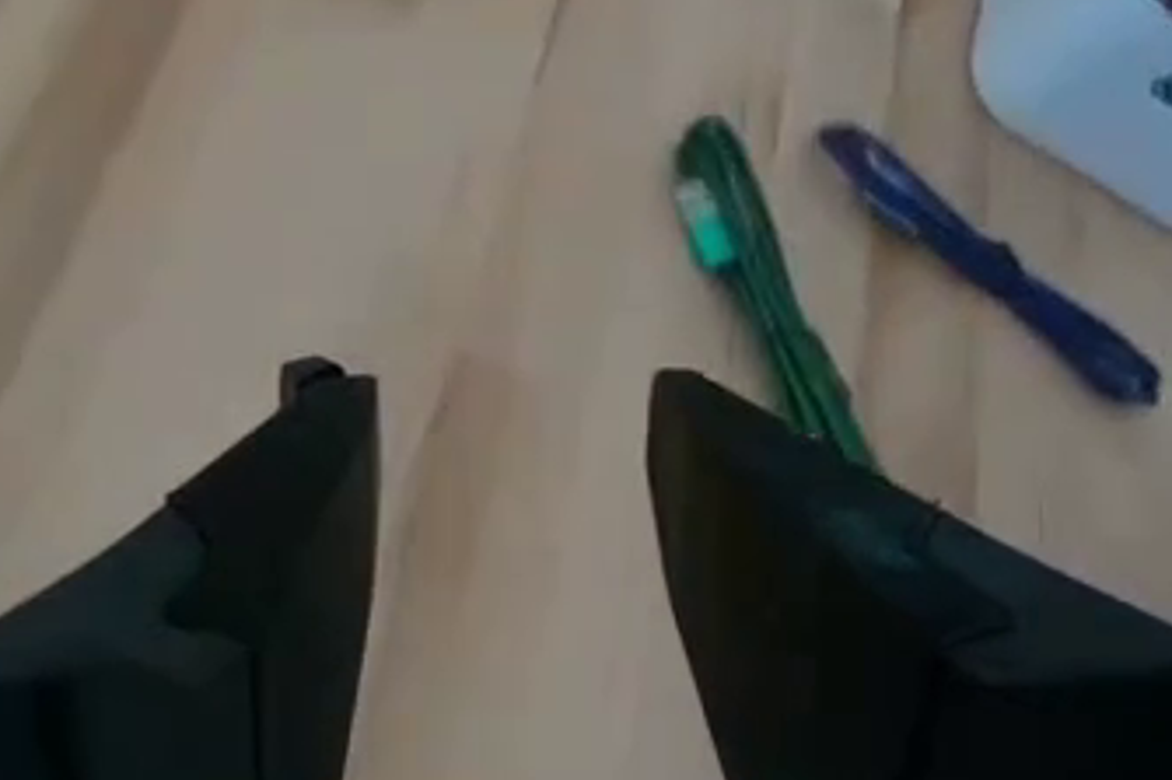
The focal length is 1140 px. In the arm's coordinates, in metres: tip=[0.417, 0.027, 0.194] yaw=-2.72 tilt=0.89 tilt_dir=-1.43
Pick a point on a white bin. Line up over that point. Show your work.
White bin: pixel (1079, 36)
Going straight down, the gripper lands at: (216, 682)
Offset right in the image ≈ 0.284 m
Offset up in the image ≈ 0.223 m
Image right, in the arm's axes = (cos(yaw), sin(yaw)) = (cos(-2.72), sin(-2.72)) = (-0.912, -0.409)
Image up, in the arm's axes = (-sin(yaw), cos(yaw)) = (0.409, -0.912)
Move = offset right × image right + offset up × image up = 0.284 × (-0.912, -0.409) + 0.223 × (0.409, -0.912) = (-0.168, -0.320) m
New position = tip + move = (0.417, 0.027) + (-0.168, -0.320) = (0.249, -0.293) m
Distance to move = √((-0.168)² + (-0.320)²) = 0.361 m
Already lined up (within 0.02 m)? 0.361 ≥ 0.02, so no
